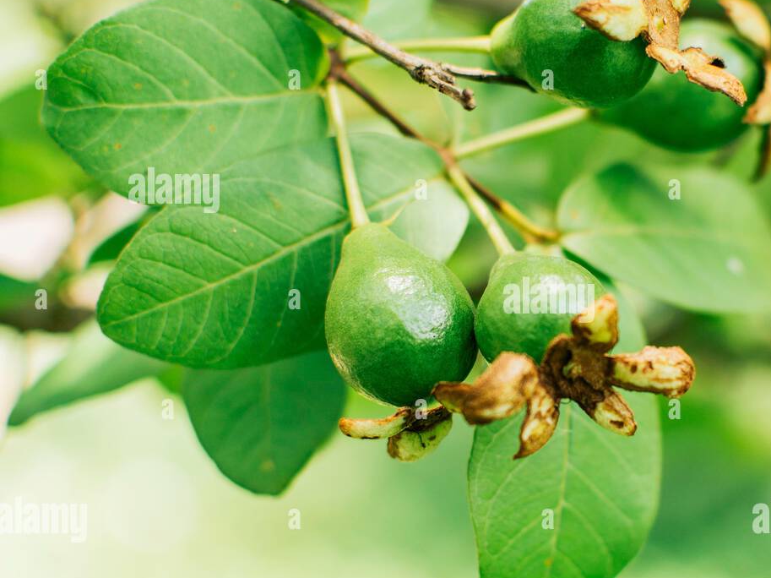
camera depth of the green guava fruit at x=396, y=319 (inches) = 8
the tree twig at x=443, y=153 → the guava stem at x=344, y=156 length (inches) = 1
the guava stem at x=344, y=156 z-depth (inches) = 9
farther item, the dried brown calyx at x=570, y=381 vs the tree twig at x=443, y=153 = tree twig
